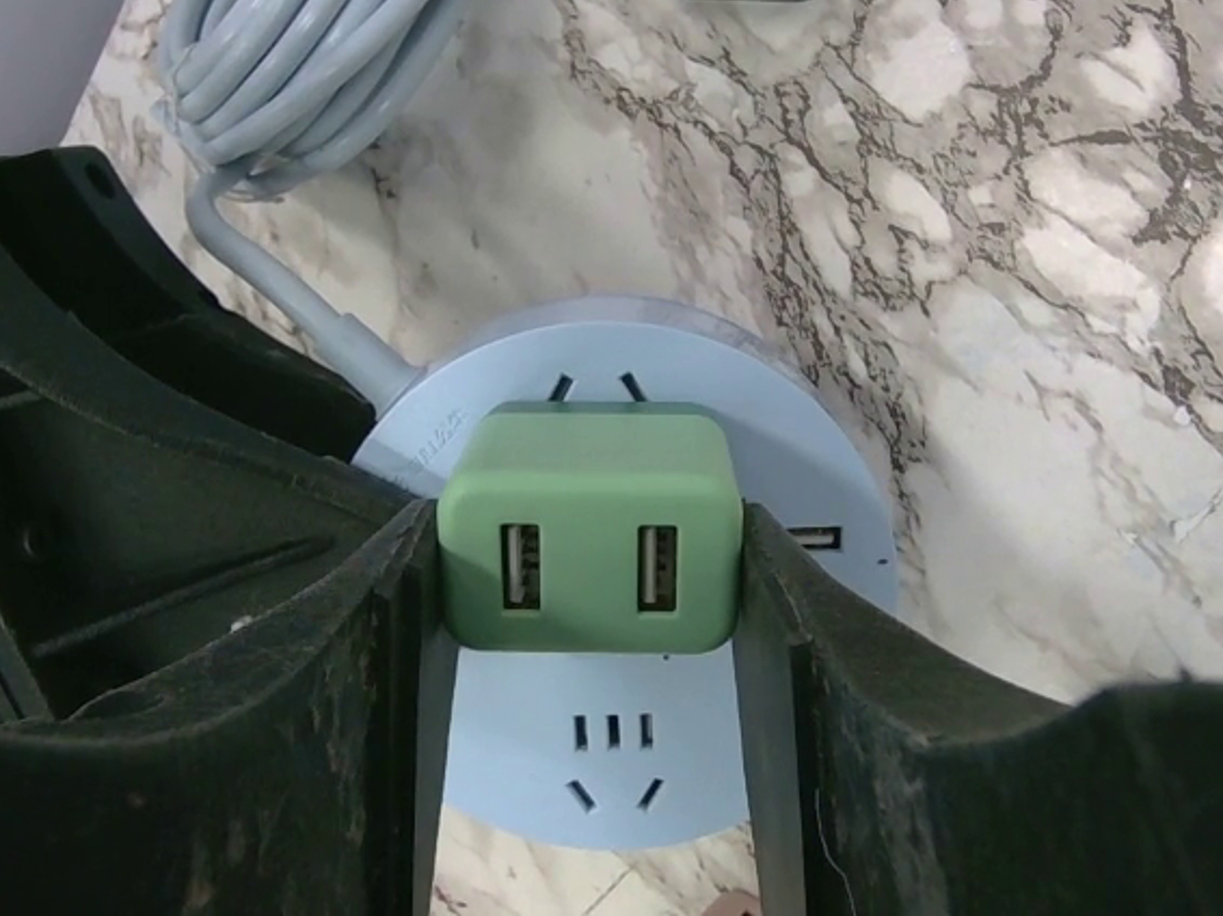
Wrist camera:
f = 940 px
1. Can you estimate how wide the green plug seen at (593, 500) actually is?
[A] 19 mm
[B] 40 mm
B
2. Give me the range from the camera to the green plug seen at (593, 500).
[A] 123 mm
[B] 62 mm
A
